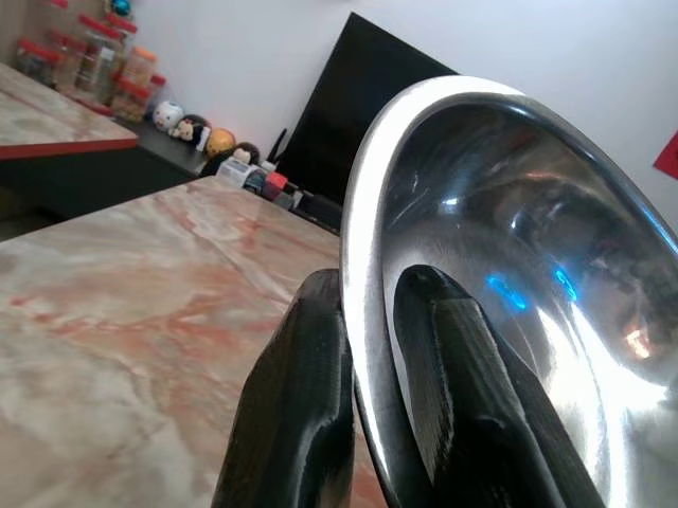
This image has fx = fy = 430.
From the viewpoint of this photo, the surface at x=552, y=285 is 18 centimetres away.
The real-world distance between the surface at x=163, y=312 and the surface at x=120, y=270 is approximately 7 centimetres.
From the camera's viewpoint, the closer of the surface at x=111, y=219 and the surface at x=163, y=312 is the surface at x=163, y=312.
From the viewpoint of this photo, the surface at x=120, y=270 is 42 centimetres away.
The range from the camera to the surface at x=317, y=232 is 87 centimetres.
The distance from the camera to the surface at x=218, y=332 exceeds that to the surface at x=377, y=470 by 34 centimetres.
